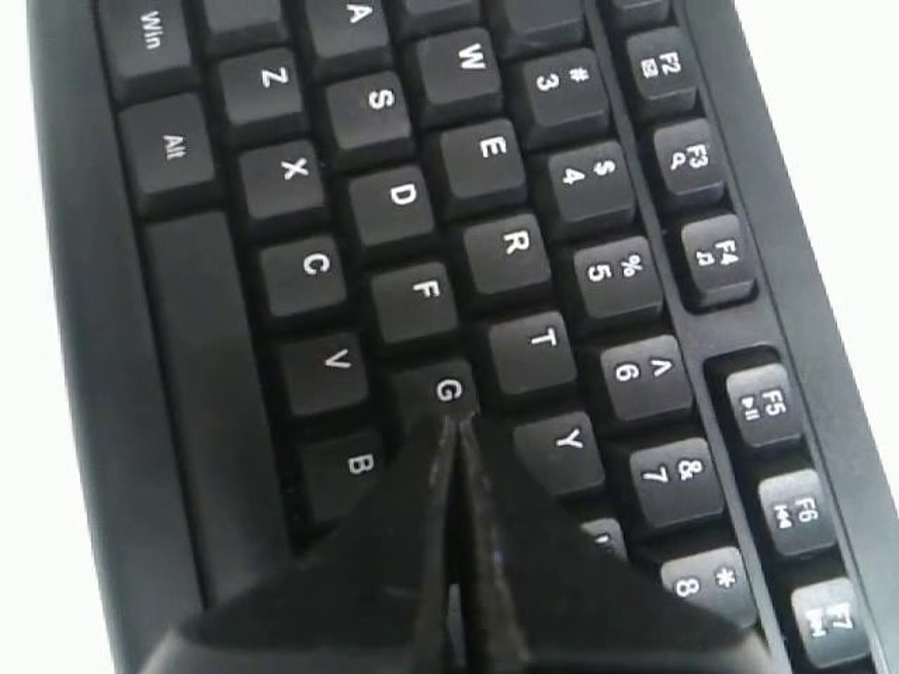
Q: How far ahead along the tool axis is the keyboard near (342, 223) from the TCP (m)?
A: 0.028 metres.
Q: Could you tell me how far to the left or right the keyboard is from the fingers (m)?
A: Left: 0.021 metres.
Q: How far do you have to raise or lower the gripper, in its own frame, to point straight at the keyboard (m)?
A: Up: 0.043 metres.
